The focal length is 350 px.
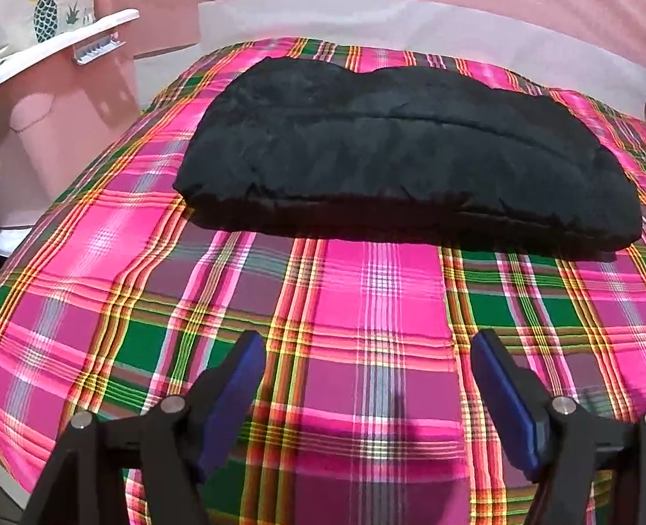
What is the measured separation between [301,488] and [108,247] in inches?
10.31

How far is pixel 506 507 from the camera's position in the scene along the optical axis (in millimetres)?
148

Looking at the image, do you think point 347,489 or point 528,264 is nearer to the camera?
point 347,489

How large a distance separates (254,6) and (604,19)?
0.966 meters

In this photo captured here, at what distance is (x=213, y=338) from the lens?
227mm

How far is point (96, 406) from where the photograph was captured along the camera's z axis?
0.185m

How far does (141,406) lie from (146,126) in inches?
18.00

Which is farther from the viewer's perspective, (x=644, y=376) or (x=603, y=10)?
(x=603, y=10)

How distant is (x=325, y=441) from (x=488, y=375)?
127 mm

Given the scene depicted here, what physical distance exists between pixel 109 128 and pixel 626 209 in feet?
2.699

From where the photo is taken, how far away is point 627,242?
0.267 metres

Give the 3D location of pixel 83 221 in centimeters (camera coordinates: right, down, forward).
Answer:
(-26.6, -3.9, 31.0)

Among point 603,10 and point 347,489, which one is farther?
point 603,10

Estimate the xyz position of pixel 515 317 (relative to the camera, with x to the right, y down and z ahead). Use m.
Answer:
(0.157, 0.048, 0.250)

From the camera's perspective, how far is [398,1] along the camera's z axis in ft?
2.165

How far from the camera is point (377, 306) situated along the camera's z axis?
0.258 m

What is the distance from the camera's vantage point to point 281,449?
181 millimetres

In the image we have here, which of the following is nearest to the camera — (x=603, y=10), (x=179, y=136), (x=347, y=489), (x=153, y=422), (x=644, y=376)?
(x=153, y=422)

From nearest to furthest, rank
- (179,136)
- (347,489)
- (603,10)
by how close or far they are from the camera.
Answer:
(347,489)
(179,136)
(603,10)

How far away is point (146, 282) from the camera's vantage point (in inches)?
10.07

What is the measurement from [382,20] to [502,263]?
73.7cm

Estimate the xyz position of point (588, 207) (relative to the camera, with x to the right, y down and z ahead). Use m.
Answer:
(0.255, -0.051, 0.259)

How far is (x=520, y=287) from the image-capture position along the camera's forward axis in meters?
0.274
